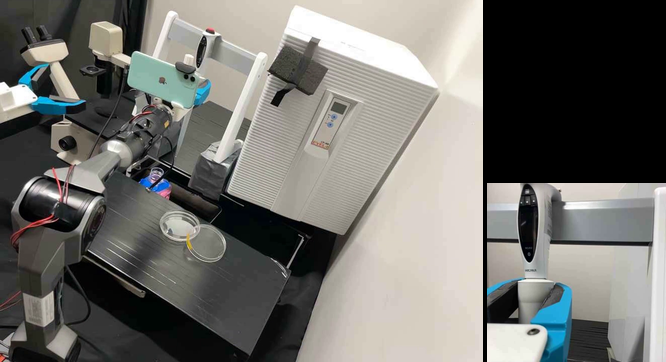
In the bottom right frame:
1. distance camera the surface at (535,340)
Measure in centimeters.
6.0 cm
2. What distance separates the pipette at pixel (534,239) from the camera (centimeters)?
12.0 cm
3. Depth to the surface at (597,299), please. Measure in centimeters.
72.0 cm
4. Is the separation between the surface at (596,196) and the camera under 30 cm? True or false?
False
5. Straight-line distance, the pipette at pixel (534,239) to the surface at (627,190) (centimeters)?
32.9 cm
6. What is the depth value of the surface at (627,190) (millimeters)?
366 mm
